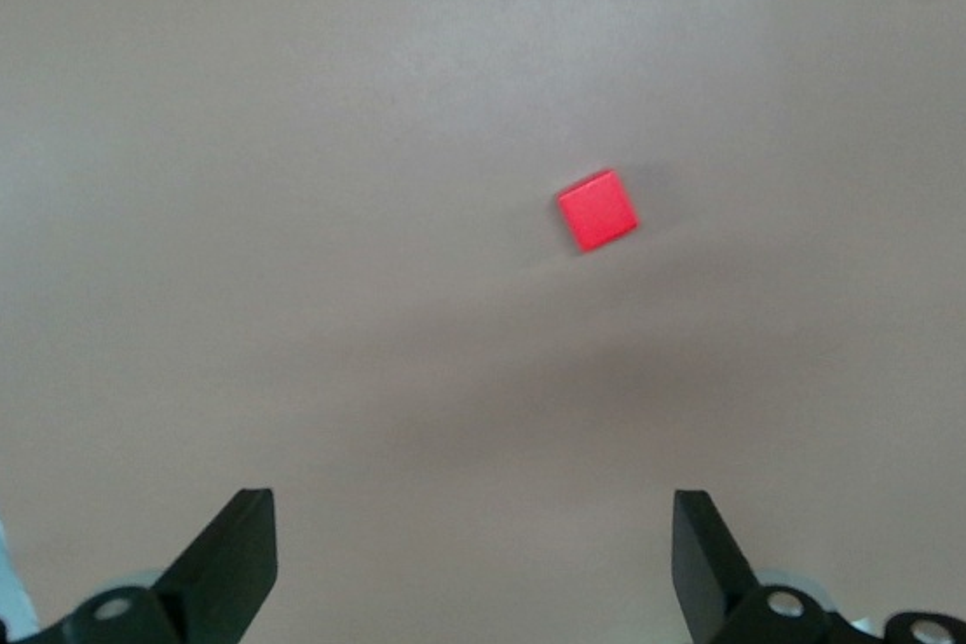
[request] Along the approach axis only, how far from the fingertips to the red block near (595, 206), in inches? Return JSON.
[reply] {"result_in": 14.4}
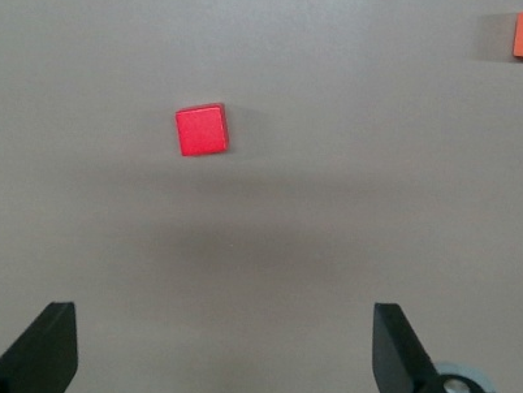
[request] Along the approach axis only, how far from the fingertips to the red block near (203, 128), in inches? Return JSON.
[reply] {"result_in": 14.9}
